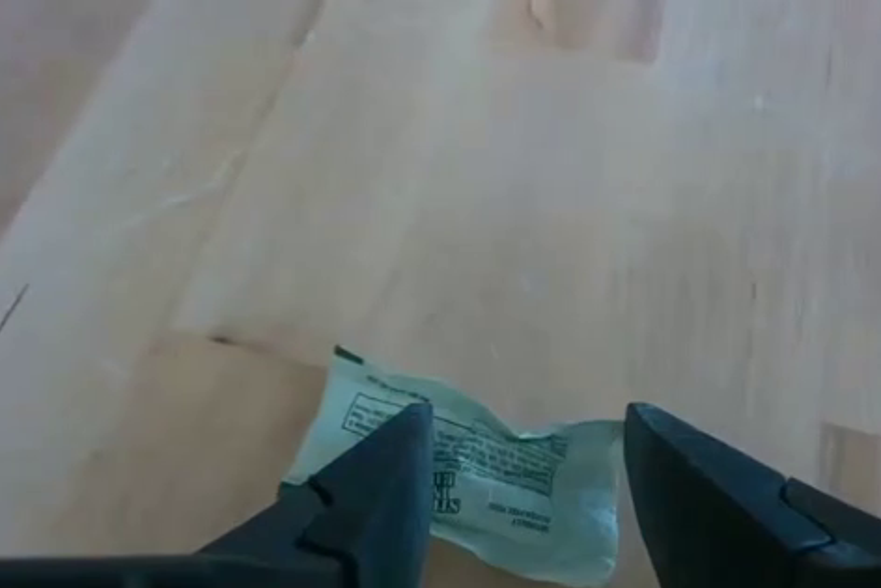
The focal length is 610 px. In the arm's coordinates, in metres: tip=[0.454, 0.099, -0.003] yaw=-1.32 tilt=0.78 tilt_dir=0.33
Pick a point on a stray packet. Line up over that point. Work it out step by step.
Stray packet: at (523, 504)
Where the gripper would land: (542, 438)
Gap right in the image ≈ -0.004 m
Gap up in the image ≈ -0.012 m
Image right, in the arm's axes = (cos(yaw), sin(yaw)) = (cos(-1.32), sin(-1.32)) = (0.248, -0.969)
Image up, in the arm's axes = (-sin(yaw), cos(yaw)) = (0.969, 0.248)
Move = gap right × image right + gap up × image up = -0.004 × (0.248, -0.969) + (-0.012) × (0.969, 0.248) = (-0.013, 0.001) m
Target = tip + move = (0.454, 0.099) + (-0.013, 0.001) = (0.441, 0.100) m
Distance to move = √((-0.013)² + 0.001²) = 0.013 m
Lined up before moving (within 0.02 m)? 0.013 < 0.02, so yes
